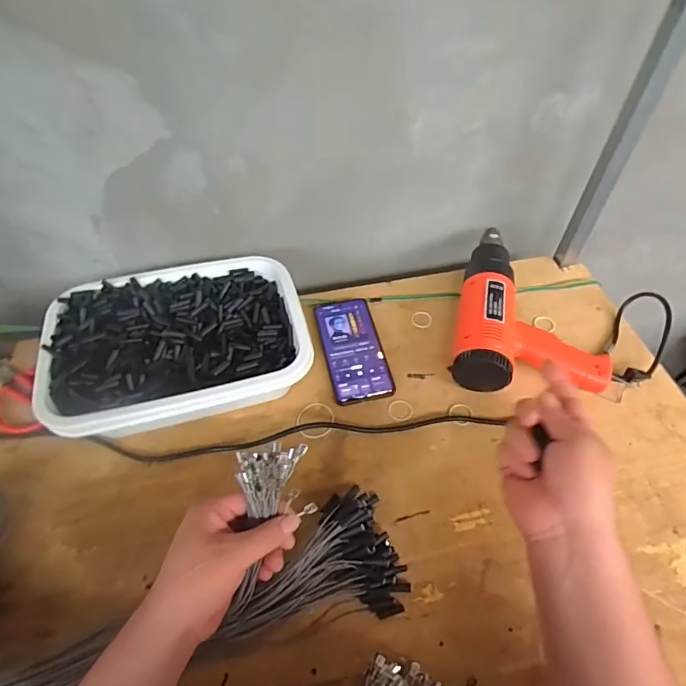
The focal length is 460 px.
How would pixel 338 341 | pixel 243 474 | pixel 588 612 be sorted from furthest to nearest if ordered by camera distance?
pixel 338 341 > pixel 243 474 > pixel 588 612

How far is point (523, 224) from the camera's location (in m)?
0.76

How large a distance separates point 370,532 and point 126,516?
0.26 metres

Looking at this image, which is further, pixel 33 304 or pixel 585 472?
pixel 33 304

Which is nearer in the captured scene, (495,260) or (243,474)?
(243,474)

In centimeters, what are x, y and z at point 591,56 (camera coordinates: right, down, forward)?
(31.1, -35.7, 57.9)

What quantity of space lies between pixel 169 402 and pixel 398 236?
411 mm

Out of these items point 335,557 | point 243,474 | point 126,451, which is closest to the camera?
point 243,474

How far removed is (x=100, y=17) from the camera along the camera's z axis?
45.9 centimetres

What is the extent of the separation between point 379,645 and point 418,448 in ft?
0.66

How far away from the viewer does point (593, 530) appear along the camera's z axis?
1.106 ft

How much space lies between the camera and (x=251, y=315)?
0.57 m

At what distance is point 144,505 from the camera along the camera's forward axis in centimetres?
50.3

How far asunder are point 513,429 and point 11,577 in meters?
0.50

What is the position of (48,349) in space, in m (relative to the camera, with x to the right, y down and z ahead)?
(-0.326, 0.008, 0.518)

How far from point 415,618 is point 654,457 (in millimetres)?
329

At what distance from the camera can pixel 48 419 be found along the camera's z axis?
474 mm

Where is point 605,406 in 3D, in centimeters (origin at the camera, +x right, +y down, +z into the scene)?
(31.9, 7.7, 55.4)

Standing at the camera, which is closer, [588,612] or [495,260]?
[588,612]

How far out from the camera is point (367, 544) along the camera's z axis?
1.464 feet

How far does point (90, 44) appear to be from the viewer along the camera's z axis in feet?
1.53

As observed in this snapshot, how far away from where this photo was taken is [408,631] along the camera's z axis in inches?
16.40

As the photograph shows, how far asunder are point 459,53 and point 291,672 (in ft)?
2.23
